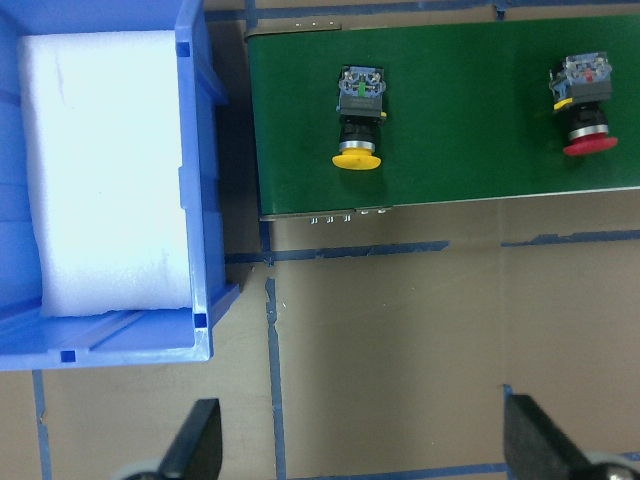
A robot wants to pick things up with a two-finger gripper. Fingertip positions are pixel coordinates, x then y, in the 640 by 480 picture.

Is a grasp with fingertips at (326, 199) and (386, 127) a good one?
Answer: No

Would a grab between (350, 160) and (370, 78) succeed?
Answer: No

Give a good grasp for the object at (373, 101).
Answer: [[319, 112], [400, 127]]

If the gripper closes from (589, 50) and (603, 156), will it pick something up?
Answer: Yes

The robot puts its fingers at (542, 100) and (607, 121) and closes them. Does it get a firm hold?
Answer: Yes

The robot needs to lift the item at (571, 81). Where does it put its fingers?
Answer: [[542, 108], [609, 103]]

